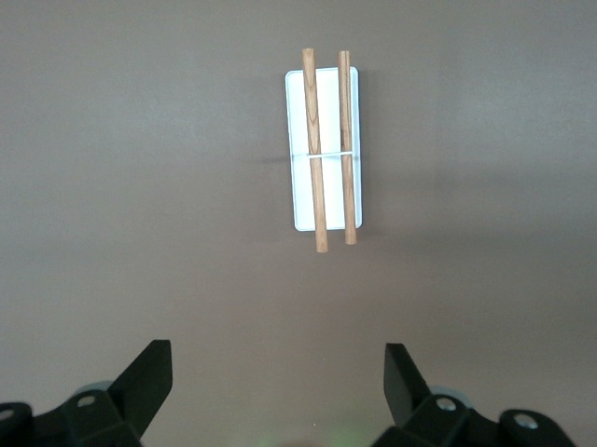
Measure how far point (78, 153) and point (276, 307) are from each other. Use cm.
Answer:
They're about 40.6 centimetres apart.
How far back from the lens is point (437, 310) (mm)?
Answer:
It's 609 millimetres away.
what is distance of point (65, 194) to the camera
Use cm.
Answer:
Its depth is about 58.6 centimetres.
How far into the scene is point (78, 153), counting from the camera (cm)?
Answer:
It's about 57.1 centimetres away.
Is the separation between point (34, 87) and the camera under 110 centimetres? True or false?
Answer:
True.
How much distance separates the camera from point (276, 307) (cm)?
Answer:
Roughly 61.8 centimetres.
